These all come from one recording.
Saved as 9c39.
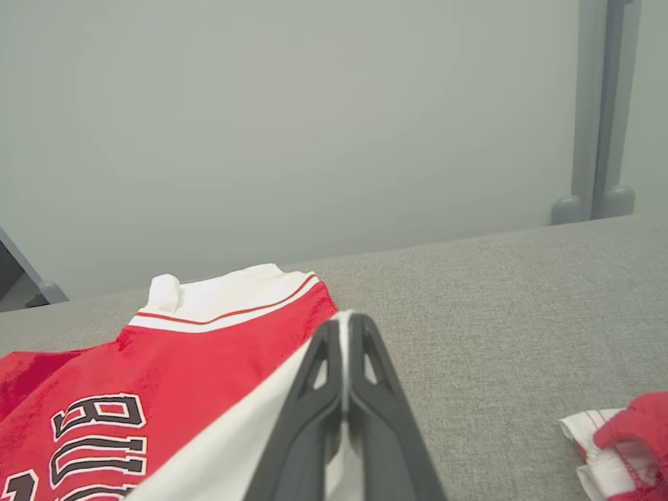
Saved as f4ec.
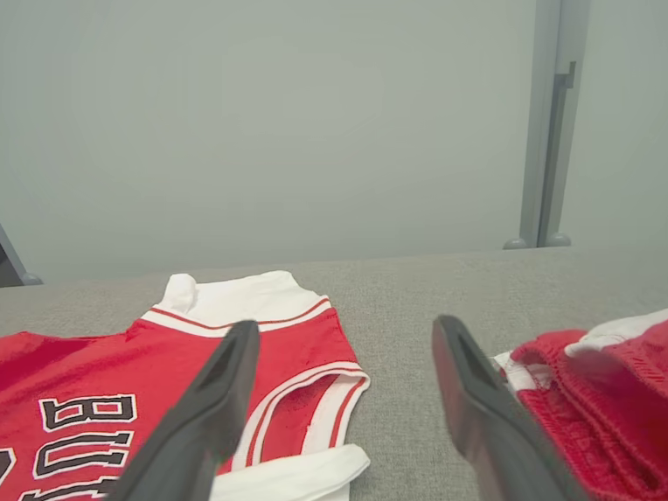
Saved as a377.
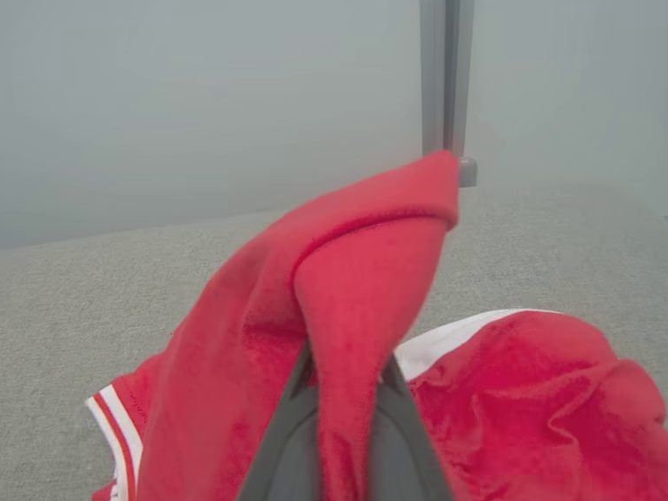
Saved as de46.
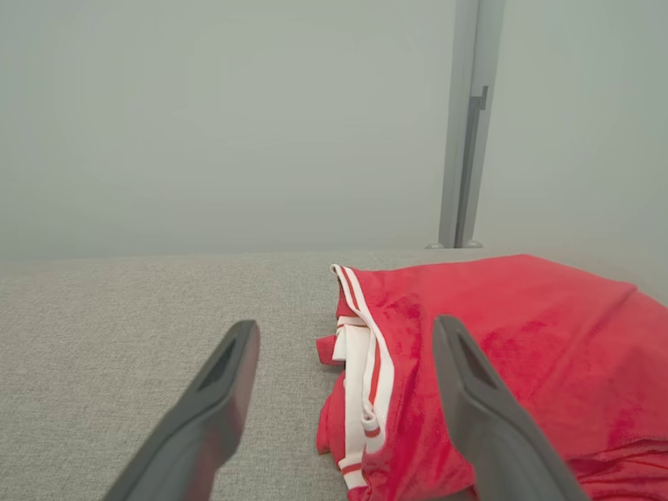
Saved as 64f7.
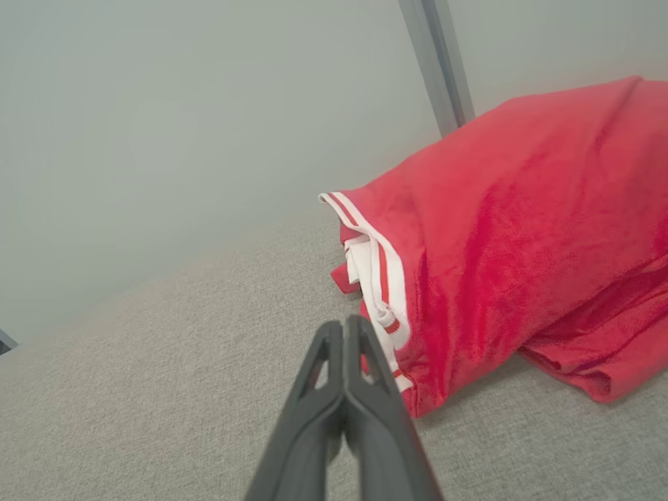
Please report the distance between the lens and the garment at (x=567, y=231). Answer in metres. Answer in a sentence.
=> The distance between the camera and the garment at (x=567, y=231) comes out to 0.190 m.
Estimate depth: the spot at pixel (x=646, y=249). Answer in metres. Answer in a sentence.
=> Relative to the camera, the spot at pixel (x=646, y=249) sits at a depth of 0.184 m.
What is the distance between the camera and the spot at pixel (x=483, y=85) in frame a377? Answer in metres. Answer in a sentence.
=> From the lens, the spot at pixel (x=483, y=85) in frame a377 is about 0.577 m away.
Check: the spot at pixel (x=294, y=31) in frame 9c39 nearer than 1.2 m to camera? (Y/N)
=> Y
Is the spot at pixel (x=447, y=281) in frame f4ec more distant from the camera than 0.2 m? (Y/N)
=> Y
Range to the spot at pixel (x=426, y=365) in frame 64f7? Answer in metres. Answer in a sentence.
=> Along the camera's viewing axis, the spot at pixel (x=426, y=365) in frame 64f7 is 0.190 m out.
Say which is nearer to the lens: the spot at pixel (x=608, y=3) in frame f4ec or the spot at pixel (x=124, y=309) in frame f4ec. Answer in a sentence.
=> Comparing the spot at pixel (x=608, y=3) in frame f4ec with the spot at pixel (x=124, y=309) in frame f4ec, the nearer to the camera is the spot at pixel (x=124, y=309) in frame f4ec.
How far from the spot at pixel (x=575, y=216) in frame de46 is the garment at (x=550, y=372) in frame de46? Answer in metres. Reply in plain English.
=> Straight-line distance, the garment at (x=550, y=372) in frame de46 to the spot at pixel (x=575, y=216) in frame de46: 0.614 m.
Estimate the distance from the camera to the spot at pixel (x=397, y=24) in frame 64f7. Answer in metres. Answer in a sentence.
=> From where the picture was taken, the spot at pixel (x=397, y=24) in frame 64f7 is about 0.629 m away.
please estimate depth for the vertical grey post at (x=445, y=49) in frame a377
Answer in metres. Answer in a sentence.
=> The camera is separated from the vertical grey post at (x=445, y=49) in frame a377 by 0.549 m.
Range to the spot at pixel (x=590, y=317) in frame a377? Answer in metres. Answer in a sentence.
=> The distance between the lens and the spot at pixel (x=590, y=317) in frame a377 is 0.260 m.
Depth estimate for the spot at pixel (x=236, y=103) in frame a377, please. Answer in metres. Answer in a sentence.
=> The camera sees the spot at pixel (x=236, y=103) in frame a377 at a depth of 0.583 m.
